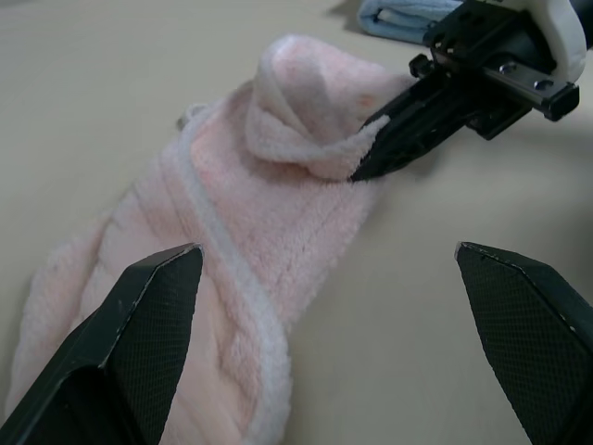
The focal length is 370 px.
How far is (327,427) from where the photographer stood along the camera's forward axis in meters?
0.124

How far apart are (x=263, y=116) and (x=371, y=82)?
82 millimetres

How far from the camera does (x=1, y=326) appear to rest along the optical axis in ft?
0.456

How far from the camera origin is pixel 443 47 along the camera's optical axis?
17.7 cm

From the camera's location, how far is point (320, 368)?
13.8 centimetres

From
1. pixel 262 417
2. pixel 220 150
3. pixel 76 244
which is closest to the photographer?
pixel 262 417

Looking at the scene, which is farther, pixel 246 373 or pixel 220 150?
pixel 220 150

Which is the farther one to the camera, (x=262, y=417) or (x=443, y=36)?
(x=443, y=36)

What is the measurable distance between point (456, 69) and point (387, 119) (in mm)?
39

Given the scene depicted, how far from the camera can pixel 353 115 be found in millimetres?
226

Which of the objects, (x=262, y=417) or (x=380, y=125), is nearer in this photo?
(x=262, y=417)

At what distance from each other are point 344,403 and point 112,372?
96 mm

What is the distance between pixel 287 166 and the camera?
20.1 cm

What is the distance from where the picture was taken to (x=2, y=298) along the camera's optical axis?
0.481ft

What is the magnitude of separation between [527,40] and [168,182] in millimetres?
176

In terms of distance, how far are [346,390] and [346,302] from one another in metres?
0.037

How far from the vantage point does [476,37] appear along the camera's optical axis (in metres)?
0.166

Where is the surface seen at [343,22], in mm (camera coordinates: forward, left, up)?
(394, -51, 219)

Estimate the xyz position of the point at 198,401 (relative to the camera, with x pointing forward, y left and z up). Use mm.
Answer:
(118, 32, -58)

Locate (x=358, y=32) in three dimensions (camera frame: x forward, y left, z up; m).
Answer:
(0.376, -0.064, 0.198)

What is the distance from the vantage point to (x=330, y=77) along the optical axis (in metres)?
0.242

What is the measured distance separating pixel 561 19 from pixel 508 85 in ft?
0.114

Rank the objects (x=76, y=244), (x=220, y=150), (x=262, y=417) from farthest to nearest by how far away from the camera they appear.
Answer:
(x=220, y=150)
(x=76, y=244)
(x=262, y=417)
